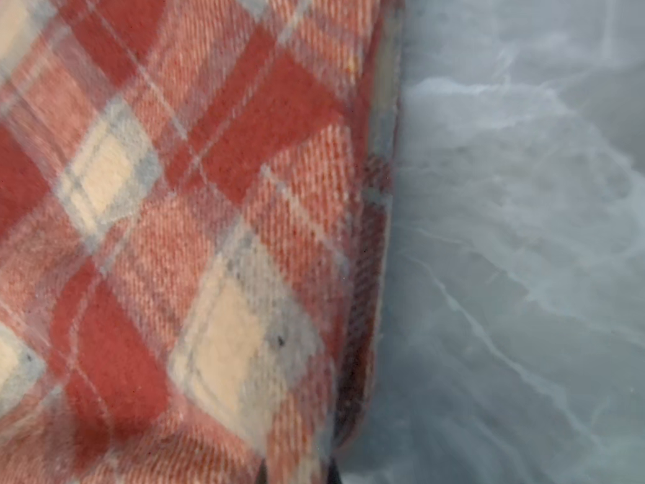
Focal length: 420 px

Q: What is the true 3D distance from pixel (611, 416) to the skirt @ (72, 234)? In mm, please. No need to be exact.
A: 159 mm
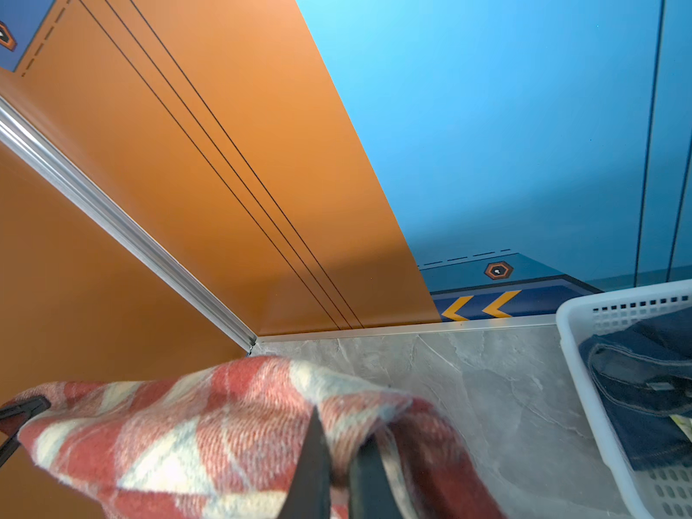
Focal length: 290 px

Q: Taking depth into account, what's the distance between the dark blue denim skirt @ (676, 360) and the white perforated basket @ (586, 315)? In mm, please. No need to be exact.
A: 99 mm
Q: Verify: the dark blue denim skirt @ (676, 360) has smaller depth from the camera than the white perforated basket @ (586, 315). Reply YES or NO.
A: YES
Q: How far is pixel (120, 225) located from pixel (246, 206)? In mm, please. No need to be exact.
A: 355 mm
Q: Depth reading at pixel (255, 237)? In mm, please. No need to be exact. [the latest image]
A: 628 mm
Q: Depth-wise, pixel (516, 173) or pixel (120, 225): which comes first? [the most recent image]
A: Pixel (516, 173)
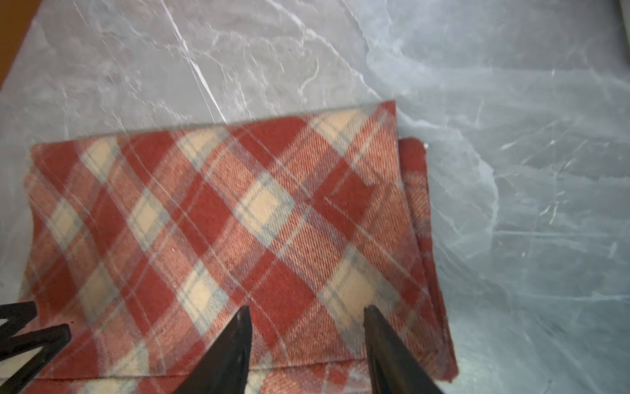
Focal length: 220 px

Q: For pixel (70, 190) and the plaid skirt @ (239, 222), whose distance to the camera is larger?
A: Pixel (70, 190)
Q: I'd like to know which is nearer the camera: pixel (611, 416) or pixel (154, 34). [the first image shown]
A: Pixel (611, 416)
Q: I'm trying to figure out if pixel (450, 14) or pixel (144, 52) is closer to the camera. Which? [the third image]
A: Pixel (450, 14)
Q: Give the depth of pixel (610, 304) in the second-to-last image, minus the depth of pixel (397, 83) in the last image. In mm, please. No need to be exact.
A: 216 mm
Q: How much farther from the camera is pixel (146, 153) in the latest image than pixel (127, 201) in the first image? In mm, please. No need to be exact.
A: 89 mm
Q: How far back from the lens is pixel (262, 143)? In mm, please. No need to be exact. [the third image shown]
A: 188 mm
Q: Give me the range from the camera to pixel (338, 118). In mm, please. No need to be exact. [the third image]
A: 174 mm
